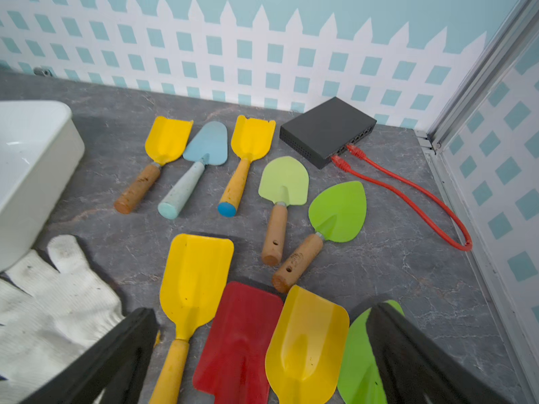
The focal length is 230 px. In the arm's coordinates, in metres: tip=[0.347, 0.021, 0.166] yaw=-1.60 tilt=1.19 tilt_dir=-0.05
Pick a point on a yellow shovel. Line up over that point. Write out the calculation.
Yellow shovel: at (307, 343)
Spot straight below the gripper: (252, 371)
Offset right in the picture ≈ 0.052 m
Offset up in the picture ≈ 0.021 m
Picture right, in the arm's axes = (cos(yaw), sin(yaw)) = (cos(-1.60), sin(-1.60)) = (-0.029, -1.000)
Picture up, in the arm's axes = (-sin(yaw), cos(yaw)) = (1.000, -0.029)
Move = offset right * picture right + offset up * picture up = 0.052 * (-0.029, -1.000) + 0.021 * (1.000, -0.029) = (0.019, -0.053) m
Goal = tip + move = (0.347, 0.021) + (0.019, -0.053) = (0.366, -0.032) m
Distance to move = sqrt(0.019^2 + (-0.053)^2) = 0.056 m
Already lined up (within 0.02 m)? 0.056 >= 0.02, so no
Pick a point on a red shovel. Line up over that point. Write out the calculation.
Red shovel: at (241, 336)
Spot straight below the gripper: (252, 371)
Offset right in the picture ≈ -0.012 m
Offset up in the picture ≈ 0.028 m
Picture right, in the arm's axes = (cos(yaw), sin(yaw)) = (cos(-1.60), sin(-1.60)) = (-0.029, -1.000)
Picture up, in the arm's axes = (-sin(yaw), cos(yaw)) = (1.000, -0.029)
Move = offset right * picture right + offset up * picture up = -0.012 * (-0.029, -1.000) + 0.028 * (1.000, -0.029) = (0.028, 0.011) m
Goal = tip + move = (0.347, 0.021) + (0.028, 0.011) = (0.375, 0.032) m
Distance to move = sqrt(0.028^2 + 0.011^2) = 0.030 m
Already lined up (within 0.02 m)? 0.030 >= 0.02, so no
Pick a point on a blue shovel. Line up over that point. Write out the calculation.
Blue shovel: at (205, 145)
Spot straight below the gripper: (252, 371)
Offset right in the picture ≈ -0.092 m
Offset up in the picture ≈ 0.292 m
Picture right, in the arm's axes = (cos(yaw), sin(yaw)) = (cos(-1.60), sin(-1.60)) = (-0.029, -1.000)
Picture up, in the arm's axes = (-sin(yaw), cos(yaw)) = (1.000, -0.029)
Move = offset right * picture right + offset up * picture up = -0.092 * (-0.029, -1.000) + 0.292 * (1.000, -0.029) = (0.295, 0.084) m
Goal = tip + move = (0.347, 0.021) + (0.295, 0.084) = (0.642, 0.105) m
Distance to move = sqrt(0.295^2 + 0.084^2) = 0.307 m
Already lined up (within 0.02 m)? 0.307 >= 0.02, so no
